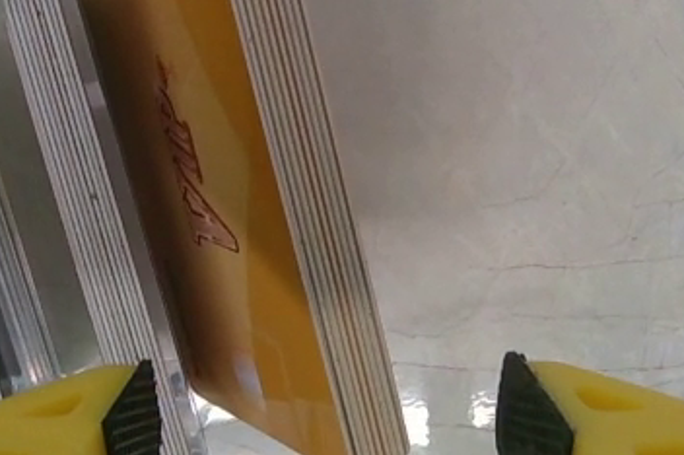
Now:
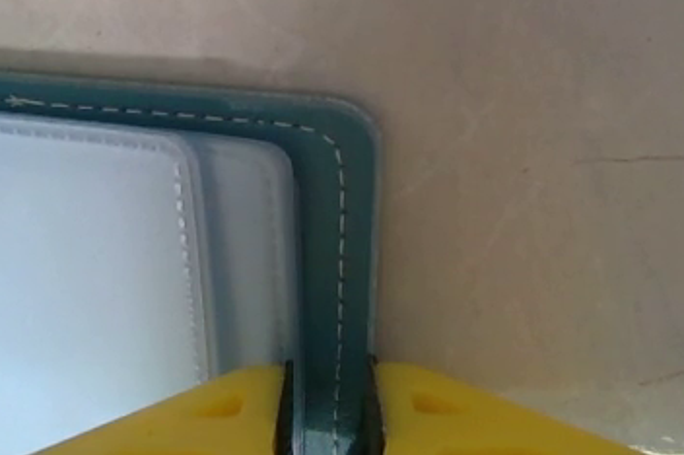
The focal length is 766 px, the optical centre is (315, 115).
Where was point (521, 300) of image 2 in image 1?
out of view
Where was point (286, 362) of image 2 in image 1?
on the gripper
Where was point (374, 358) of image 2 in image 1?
on the gripper
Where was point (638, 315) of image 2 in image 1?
out of view
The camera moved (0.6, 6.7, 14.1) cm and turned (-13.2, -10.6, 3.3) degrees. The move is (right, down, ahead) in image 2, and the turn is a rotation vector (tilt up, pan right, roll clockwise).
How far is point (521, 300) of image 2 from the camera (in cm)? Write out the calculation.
Match in image 1: out of view, so can't triangulate
Estimated depth ≈ 8.7 cm
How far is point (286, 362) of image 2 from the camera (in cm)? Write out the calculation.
Match in image 1: it moves with the camera, so can't triangulate
Estimated depth ≈ 9.0 cm
